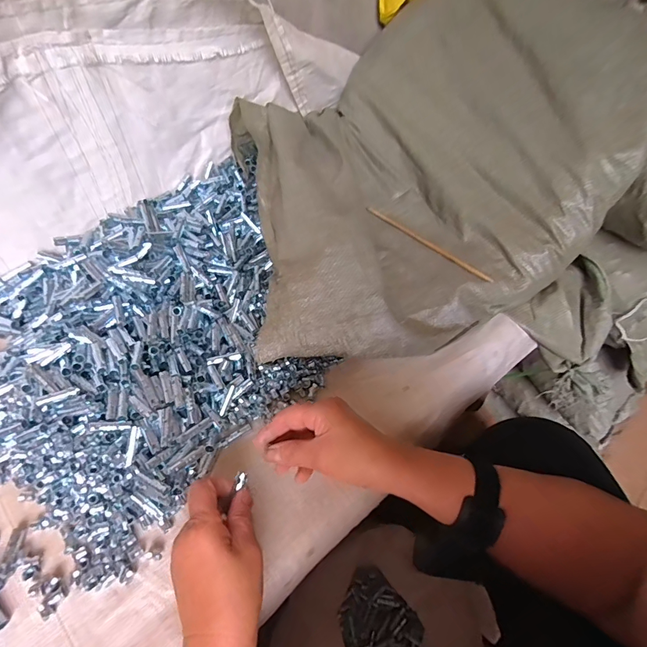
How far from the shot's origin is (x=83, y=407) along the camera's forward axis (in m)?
0.437

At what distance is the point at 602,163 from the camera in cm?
51.4

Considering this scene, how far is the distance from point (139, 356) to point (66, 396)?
0.284 feet

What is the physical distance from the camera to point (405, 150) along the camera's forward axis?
2.071 feet

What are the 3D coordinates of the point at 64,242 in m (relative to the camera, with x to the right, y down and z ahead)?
(-0.370, -0.114, 0.562)

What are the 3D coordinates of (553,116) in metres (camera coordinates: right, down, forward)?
(0.306, -0.275, 0.533)

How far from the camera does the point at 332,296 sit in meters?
0.482

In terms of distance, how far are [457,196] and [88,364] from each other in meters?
0.544

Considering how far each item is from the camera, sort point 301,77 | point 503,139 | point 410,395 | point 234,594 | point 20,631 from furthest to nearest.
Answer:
1. point 301,77
2. point 503,139
3. point 410,395
4. point 20,631
5. point 234,594

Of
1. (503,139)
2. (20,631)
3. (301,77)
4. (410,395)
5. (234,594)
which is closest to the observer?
(234,594)

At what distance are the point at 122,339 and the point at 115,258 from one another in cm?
12.4

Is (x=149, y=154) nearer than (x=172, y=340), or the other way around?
(x=172, y=340)

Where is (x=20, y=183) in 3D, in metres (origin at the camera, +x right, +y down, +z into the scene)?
(-0.376, -0.173, 0.491)

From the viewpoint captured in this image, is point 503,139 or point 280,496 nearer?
point 280,496

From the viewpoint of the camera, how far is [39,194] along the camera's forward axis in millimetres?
514

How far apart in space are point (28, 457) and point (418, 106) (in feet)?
2.339

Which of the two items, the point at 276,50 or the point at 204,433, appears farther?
the point at 276,50

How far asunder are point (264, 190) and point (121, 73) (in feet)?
0.725

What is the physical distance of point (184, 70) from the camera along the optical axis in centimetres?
54.4

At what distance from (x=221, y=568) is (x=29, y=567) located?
22.0 cm

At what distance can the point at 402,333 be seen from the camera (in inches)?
19.04

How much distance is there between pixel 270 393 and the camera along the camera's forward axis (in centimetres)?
48.7

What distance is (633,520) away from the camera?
1.094ft
